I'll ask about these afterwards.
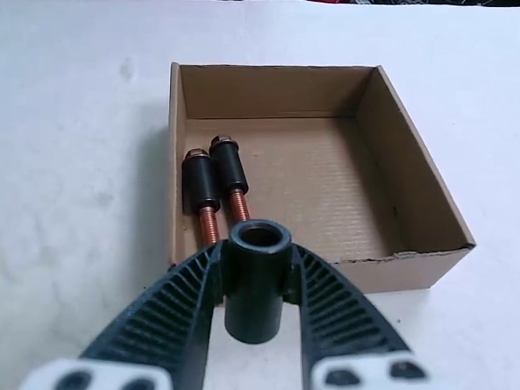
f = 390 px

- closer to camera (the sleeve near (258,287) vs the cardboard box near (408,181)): sleeve
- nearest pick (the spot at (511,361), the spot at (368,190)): spot at (511,361)
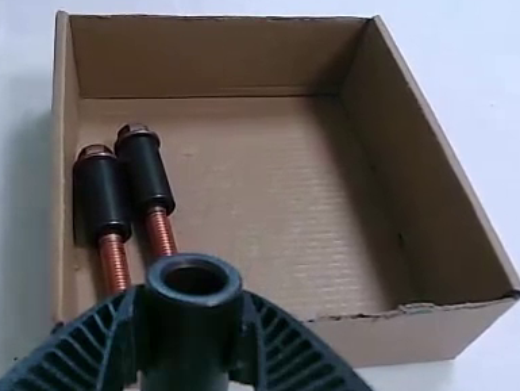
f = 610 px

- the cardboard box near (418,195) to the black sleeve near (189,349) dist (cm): 16
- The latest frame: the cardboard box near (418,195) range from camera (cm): 26
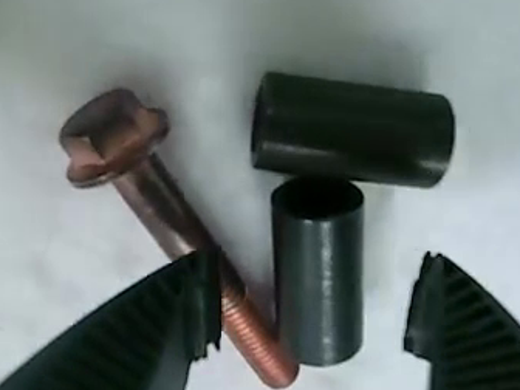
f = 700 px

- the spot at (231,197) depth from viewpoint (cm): 14
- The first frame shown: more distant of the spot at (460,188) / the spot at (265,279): spot at (460,188)
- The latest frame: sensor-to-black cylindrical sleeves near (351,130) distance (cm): 12
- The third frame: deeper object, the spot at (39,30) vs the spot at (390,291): spot at (390,291)
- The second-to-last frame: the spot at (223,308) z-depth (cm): 12
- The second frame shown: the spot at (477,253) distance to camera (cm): 23
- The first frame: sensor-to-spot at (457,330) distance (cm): 22
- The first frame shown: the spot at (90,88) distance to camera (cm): 32
